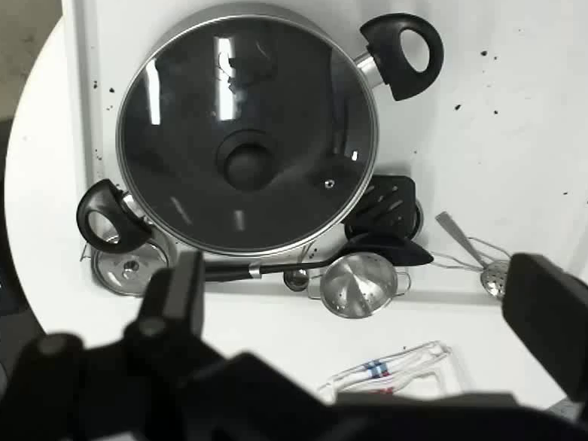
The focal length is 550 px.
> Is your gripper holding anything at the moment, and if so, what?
No, nothing can be seen held between the gripper's fingers.
> Of point (267, 177) and the small metal colander at (357, 285), which has the smaller depth?
Point (267, 177).
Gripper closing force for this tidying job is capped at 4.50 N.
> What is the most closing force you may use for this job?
You may use at most 4.50 N of closing force.
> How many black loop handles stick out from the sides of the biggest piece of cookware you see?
It has two black loop handles.
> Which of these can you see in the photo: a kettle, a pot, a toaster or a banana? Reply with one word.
Pot
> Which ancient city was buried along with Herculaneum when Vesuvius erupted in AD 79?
Pompeii
